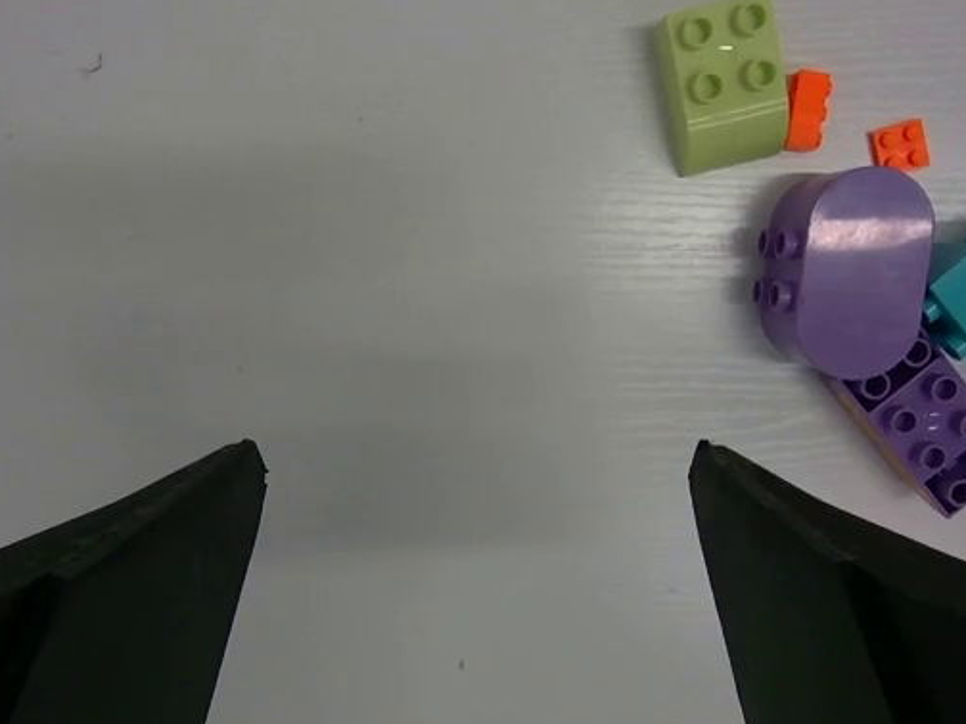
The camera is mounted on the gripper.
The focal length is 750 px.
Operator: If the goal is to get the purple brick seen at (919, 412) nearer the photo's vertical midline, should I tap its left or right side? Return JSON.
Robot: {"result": "right"}
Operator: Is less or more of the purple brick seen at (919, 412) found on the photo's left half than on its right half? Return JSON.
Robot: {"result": "less"}
